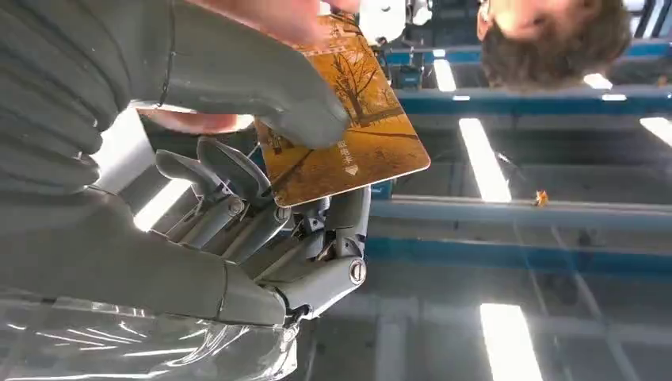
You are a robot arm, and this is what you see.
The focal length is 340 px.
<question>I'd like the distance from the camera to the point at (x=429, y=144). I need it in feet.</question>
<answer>Around 12.1 ft.</answer>
